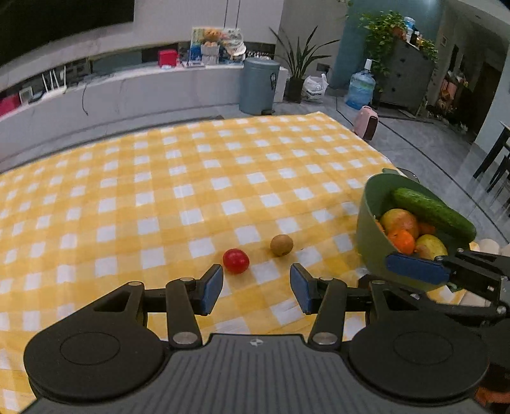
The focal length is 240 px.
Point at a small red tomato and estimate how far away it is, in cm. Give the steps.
Location: (236, 260)
Opposite edges: (233, 248), (237, 274)
Size in the image = sqrt((237 - 233)^2 + (274 - 248)^2) = 26 px
Real size ≈ 3.0 cm
Depth = focal length * real size / size in the image = 240 * 3.0 / 26 = 27.7 cm
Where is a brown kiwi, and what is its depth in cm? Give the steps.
Location: (281, 244)
Opposite edges: (270, 245), (293, 245)
Size in the image = 293 - 270 = 23 px
Real size ≈ 2.9 cm
Depth = focal length * real size / size in the image = 240 * 2.9 / 23 = 30.3 cm
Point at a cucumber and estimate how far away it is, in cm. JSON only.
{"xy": [432, 214], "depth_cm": 28.1}
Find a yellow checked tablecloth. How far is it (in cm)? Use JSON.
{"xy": [191, 191], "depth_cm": 36.4}
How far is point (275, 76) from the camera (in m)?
1.46
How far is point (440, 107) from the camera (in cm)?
334.2
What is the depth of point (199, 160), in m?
0.42
